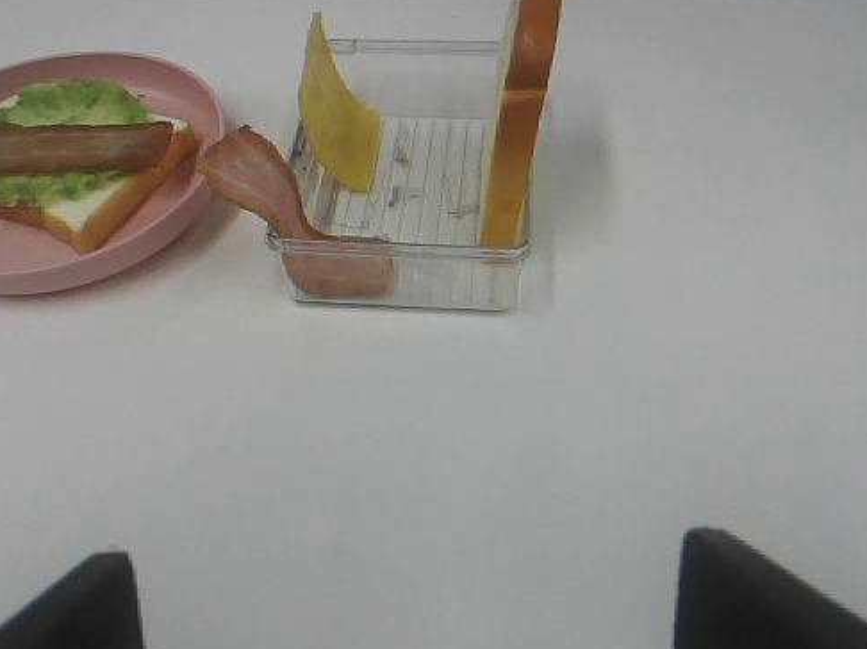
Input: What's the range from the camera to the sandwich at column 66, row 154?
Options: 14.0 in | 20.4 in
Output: 20.4 in
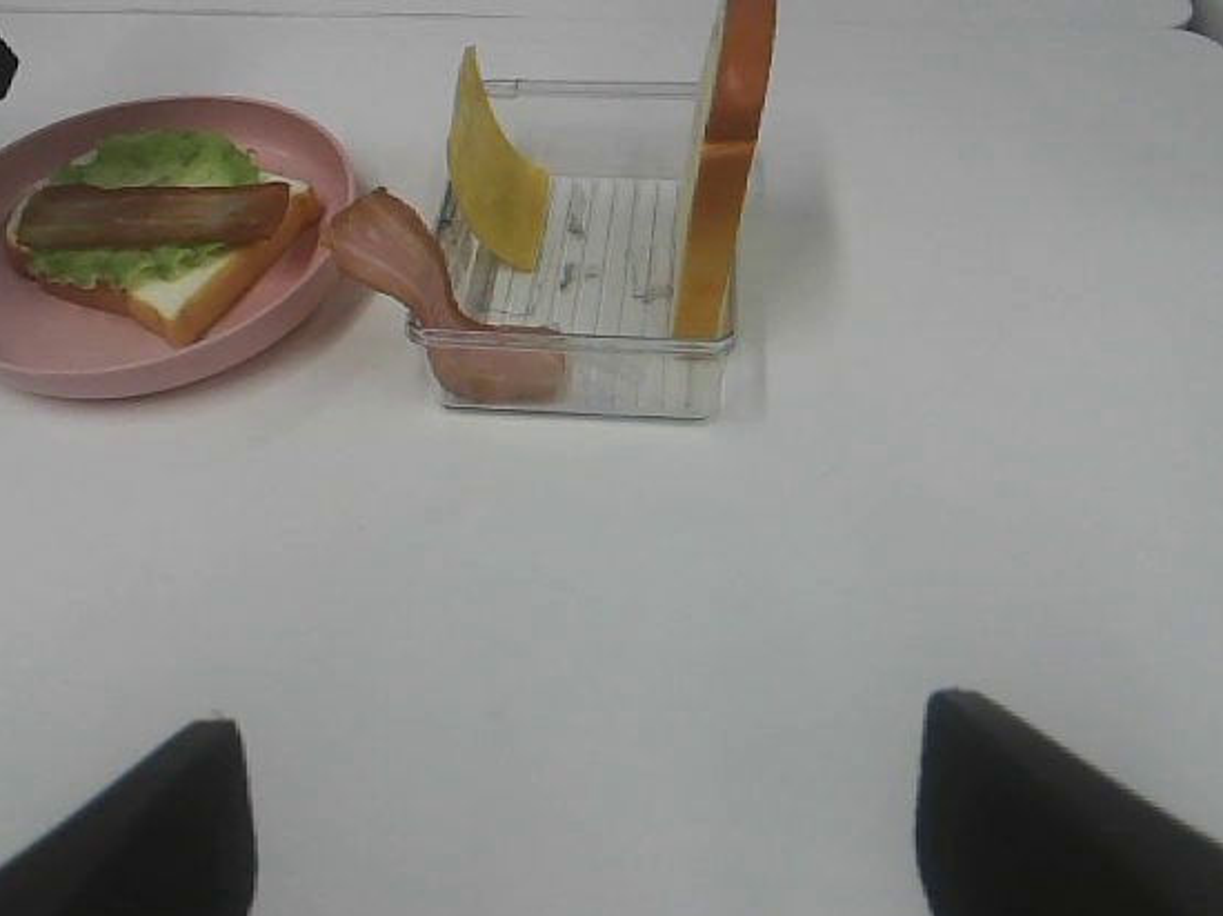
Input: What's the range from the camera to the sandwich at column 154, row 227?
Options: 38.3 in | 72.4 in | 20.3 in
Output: 20.3 in
